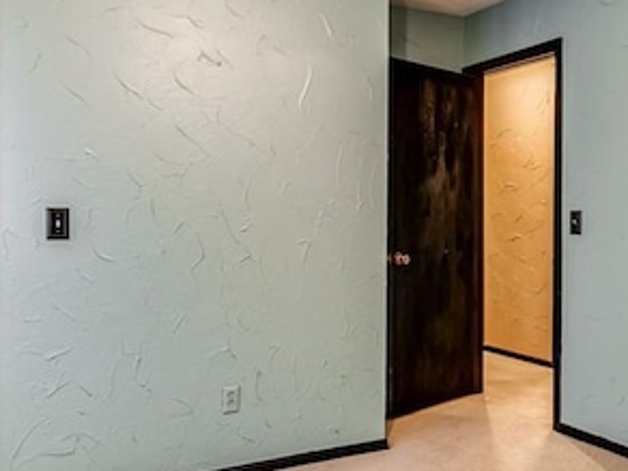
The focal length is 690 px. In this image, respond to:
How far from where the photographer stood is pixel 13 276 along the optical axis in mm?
2813

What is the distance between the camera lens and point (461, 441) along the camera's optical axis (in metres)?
3.62

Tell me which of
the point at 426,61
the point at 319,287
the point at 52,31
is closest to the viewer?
the point at 52,31

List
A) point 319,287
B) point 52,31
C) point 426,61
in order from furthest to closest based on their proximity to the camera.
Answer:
1. point 426,61
2. point 319,287
3. point 52,31

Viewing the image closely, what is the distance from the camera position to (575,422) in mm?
3657

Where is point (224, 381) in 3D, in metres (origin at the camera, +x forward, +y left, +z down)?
(3.20, 0.39, 0.66)

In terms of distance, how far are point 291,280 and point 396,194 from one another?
3.38 feet

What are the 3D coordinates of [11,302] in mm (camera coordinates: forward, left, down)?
(2808, 1157, 255)

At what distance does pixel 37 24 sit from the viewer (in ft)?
9.28

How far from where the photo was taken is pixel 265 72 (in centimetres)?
324

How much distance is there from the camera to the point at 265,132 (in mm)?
3252

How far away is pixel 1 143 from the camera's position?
2.79m

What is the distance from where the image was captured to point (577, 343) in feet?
12.0

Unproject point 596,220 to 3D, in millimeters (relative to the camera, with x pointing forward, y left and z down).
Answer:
(3535, -1501, -80)

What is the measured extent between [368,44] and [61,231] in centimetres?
173

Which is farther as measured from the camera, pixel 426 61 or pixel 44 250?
pixel 426 61

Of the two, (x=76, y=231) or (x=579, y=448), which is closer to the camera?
(x=76, y=231)

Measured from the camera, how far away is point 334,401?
11.3ft

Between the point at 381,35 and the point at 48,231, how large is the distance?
6.09ft

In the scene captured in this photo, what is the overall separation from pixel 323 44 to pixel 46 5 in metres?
1.24

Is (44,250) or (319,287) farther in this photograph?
(319,287)

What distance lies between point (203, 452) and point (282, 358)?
0.54 m

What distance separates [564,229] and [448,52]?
1.55 m
